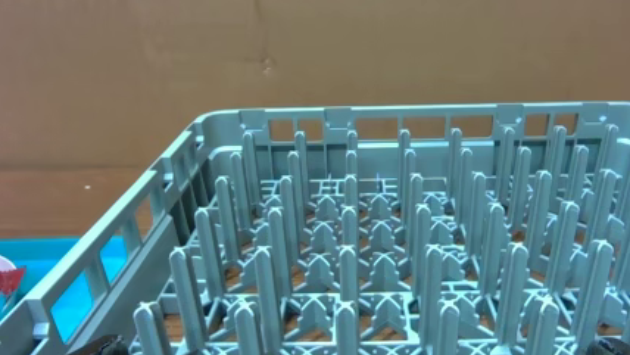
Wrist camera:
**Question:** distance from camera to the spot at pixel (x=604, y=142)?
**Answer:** 20.3 inches.

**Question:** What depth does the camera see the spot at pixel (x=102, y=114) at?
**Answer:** The camera is 25.8 inches from the spot at pixel (x=102, y=114).

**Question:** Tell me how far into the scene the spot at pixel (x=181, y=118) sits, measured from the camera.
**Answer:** Around 25.3 inches.

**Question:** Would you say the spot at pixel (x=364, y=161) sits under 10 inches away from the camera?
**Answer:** no

